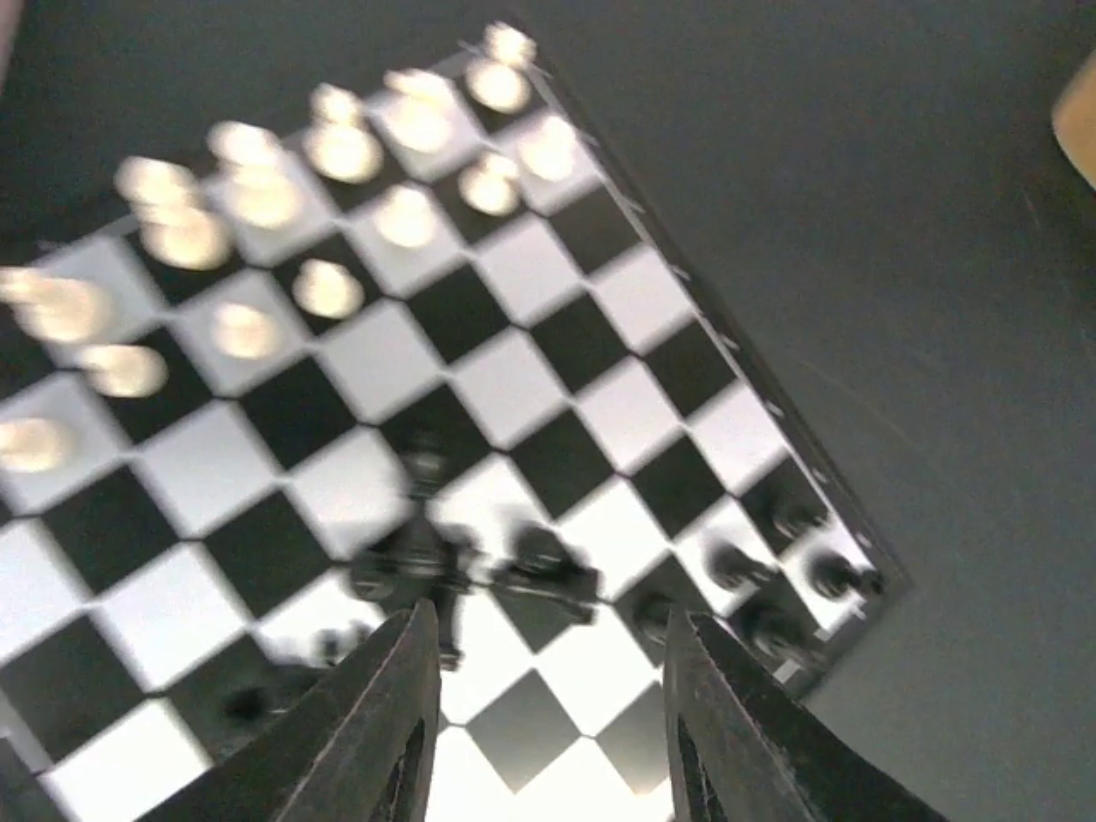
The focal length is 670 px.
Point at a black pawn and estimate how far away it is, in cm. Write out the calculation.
Location: (834, 577)
Edge pixels: (810, 577), (881, 577)
Span in pixels = 881 − 810 = 71 px
Physical span ≈ 2.4 cm
Distance from the camera = focal length × physical span ÷ span in pixels = 670 × 2.4 ÷ 71 = 22.6 cm
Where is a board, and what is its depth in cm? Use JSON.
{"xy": [607, 411], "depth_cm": 24.4}
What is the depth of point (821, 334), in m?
0.29
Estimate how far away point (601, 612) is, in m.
0.23
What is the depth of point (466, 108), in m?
0.25
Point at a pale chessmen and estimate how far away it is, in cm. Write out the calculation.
Location: (497, 77)
Edge pixels: (486, 106), (522, 34)
Span in pixels = √((522 − 486)² + (106 − 34)²) = 80 px
Physical span ≈ 2.9 cm
Distance from the camera = focal length × physical span ÷ span in pixels = 670 × 2.9 ÷ 80 = 24.3 cm
